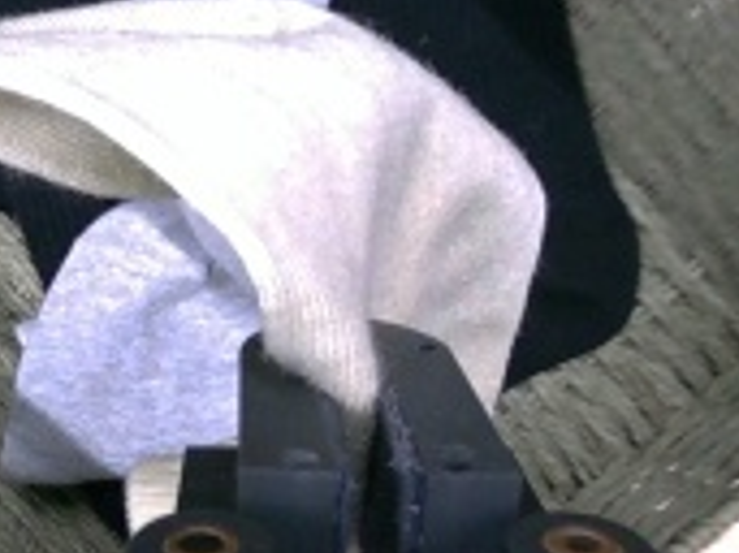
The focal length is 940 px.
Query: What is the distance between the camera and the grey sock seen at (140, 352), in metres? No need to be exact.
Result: 0.26 m
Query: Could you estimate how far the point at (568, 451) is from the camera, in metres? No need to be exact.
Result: 0.30 m
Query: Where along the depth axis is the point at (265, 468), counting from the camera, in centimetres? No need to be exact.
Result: 8 cm
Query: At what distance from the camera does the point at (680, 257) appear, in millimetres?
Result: 300 mm
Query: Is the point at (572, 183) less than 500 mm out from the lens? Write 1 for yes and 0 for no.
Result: 1
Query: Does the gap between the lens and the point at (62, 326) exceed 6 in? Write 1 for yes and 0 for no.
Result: 1
